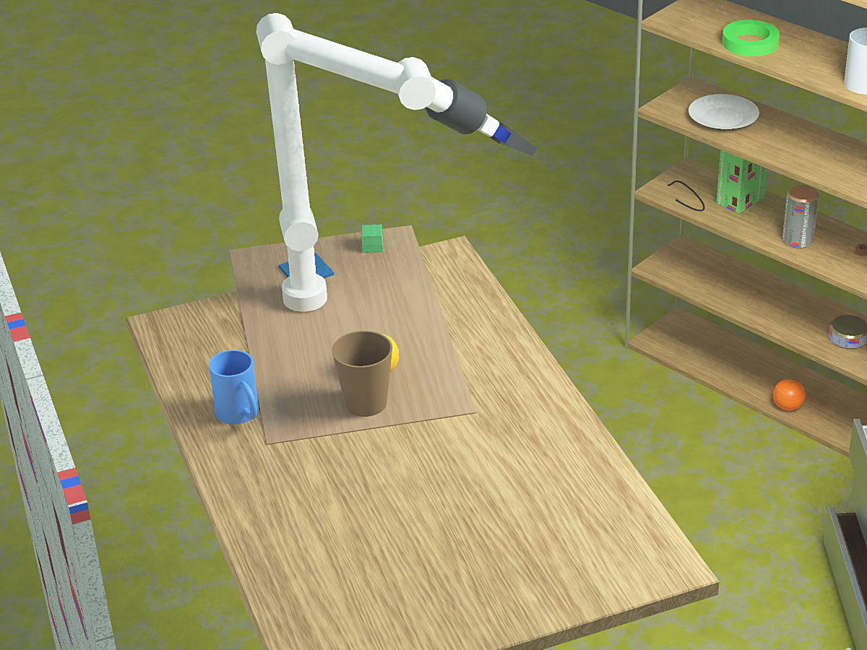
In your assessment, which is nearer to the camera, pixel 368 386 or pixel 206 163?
pixel 368 386

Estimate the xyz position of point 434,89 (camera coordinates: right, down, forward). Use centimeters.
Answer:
(0.2, -33.8, 259.4)

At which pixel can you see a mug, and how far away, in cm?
(233, 386), 264.9 cm

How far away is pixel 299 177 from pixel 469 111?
0.291 metres

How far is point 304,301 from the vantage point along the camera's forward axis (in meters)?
2.893

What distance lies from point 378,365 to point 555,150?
2.513 m

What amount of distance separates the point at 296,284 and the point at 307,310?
0.146 ft

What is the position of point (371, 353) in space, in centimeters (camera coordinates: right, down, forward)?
(-9.3, 4.3, 270.5)

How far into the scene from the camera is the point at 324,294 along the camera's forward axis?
9.549 feet

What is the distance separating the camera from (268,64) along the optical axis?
104.85 inches

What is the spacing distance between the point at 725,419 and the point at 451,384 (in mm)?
1480

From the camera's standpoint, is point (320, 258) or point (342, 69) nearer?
point (342, 69)

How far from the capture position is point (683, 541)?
96.79 inches

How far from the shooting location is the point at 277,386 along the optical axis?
2.758 metres

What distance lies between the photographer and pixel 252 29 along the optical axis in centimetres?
569.6

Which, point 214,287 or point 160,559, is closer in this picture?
point 160,559

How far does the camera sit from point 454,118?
266.7 centimetres

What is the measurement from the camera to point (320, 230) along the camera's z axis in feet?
15.613
